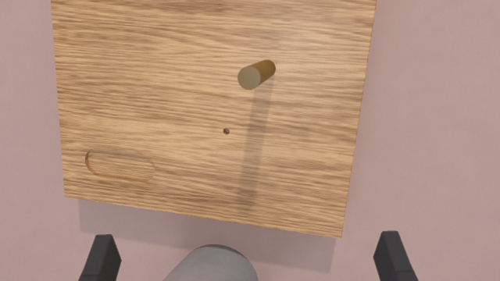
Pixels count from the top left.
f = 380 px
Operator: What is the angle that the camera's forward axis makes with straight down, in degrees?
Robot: 18°
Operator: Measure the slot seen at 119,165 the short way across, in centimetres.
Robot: 2.0 centimetres
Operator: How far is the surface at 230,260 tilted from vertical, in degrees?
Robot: 8°
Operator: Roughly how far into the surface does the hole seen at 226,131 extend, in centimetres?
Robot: 0.6 centimetres
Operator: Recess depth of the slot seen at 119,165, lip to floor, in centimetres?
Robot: 0.3 centimetres
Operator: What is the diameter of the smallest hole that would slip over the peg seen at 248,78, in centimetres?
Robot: 1.0 centimetres
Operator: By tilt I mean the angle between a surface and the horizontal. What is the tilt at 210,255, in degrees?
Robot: 82°
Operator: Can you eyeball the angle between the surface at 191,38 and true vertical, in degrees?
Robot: 90°
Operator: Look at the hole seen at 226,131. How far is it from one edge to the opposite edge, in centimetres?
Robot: 0.4 centimetres
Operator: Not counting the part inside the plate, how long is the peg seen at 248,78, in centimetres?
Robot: 5.5 centimetres
